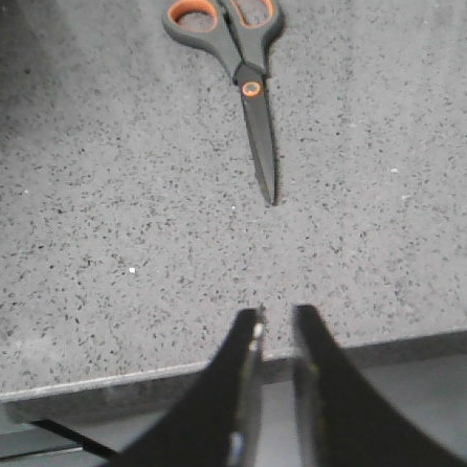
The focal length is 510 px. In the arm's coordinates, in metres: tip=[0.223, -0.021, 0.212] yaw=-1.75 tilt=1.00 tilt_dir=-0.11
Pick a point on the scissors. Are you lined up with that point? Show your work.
Scissors: at (238, 42)
Spot straight below the gripper: (311, 447)
Offset right in the image ≈ -0.030 m
Offset up in the image ≈ 0.239 m
Image right, in the arm's axes = (cos(yaw), sin(yaw)) = (cos(-1.75), sin(-1.75)) = (-0.178, -0.984)
Image up, in the arm's axes = (-sin(yaw), cos(yaw)) = (0.984, -0.178)
Move = offset right × image right + offset up × image up = -0.030 × (-0.178, -0.984) + 0.239 × (0.984, -0.178) = (0.241, -0.013) m
Goal = tip + move = (0.223, -0.021) + (0.241, -0.013) = (0.464, -0.034) m
Length of the move = √(0.241² + (-0.013)²) = 0.241 m
Lined up (within 0.02 m)? 0.241 ≥ 0.02, so no
